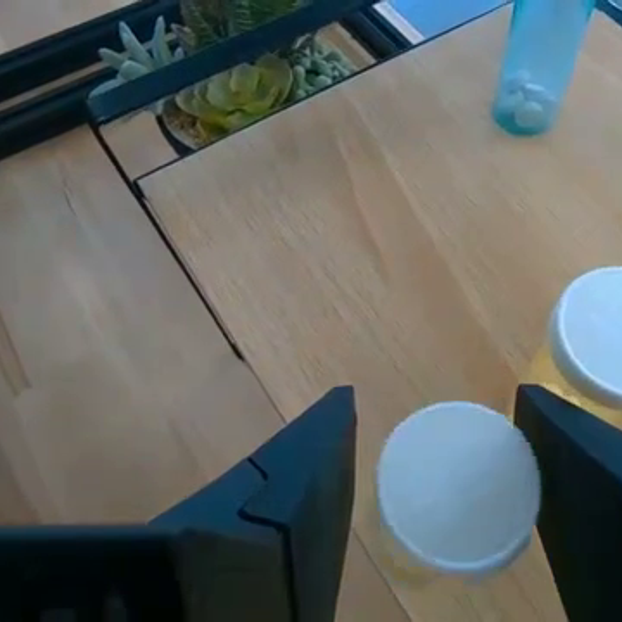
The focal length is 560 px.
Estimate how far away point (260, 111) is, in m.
0.319
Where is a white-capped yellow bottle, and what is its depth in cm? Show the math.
Location: (456, 488)
Endpoints: (456, 403), (456, 577)
Size in pixels = 577 - 403 = 174 px
Physical size ≈ 2.6 cm
Depth = focal length × physical size / size in pixels = 560 × 2.6 / 174 = 8.4 cm
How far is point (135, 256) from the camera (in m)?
0.350
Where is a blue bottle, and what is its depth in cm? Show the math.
Location: (534, 63)
Endpoints: (504, 57), (573, 72)
Size in pixels = √((573 - 504)² + (72 - 57)²) = 71 px
Physical size ≈ 2.4 cm
Depth = focal length × physical size / size in pixels = 560 × 2.4 / 71 = 18.9 cm
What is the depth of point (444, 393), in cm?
15.9
